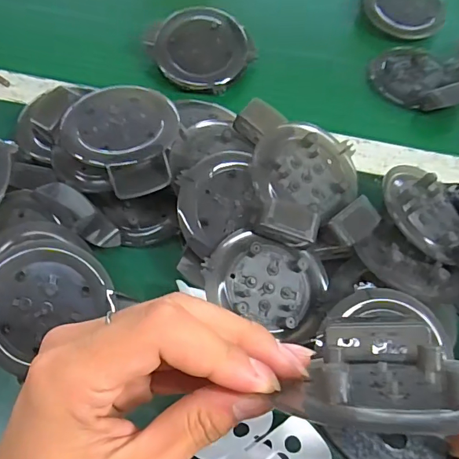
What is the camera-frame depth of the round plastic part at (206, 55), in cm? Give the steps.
Opposite edges: (147, 50), (254, 50)
Real span parallel to the image plane ≈ 10.7 cm
Apparent span = 254 − 147 = 107 px
Focal length ≈ 430 px
Depth = focal length × real span ÷ apparent span = 430 × 10.7 ÷ 107 = 43.0 cm
